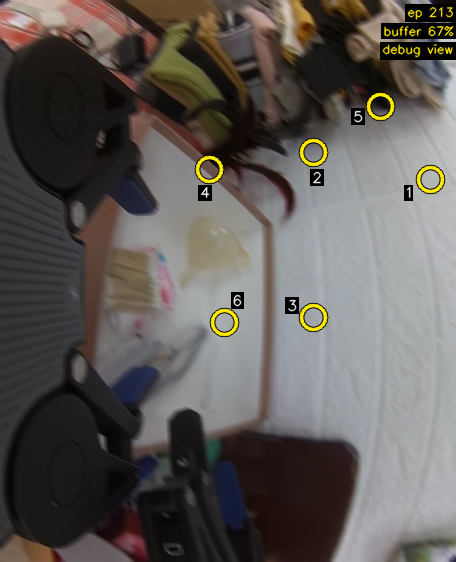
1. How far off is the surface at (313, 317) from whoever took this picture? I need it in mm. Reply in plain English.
As far as I can tell, the surface at (313, 317) is 338 mm from the camera.
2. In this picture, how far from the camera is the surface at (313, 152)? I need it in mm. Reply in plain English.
The surface at (313, 152) appears at a camera distance of 388 mm.
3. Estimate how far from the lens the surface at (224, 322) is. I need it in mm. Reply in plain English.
Seen from the camera, the surface at (224, 322) lies at a depth of 418 mm.
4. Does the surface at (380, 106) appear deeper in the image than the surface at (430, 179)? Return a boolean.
True
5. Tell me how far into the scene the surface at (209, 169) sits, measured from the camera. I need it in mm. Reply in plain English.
From where the picture was taken, the surface at (209, 169) is about 294 mm away.
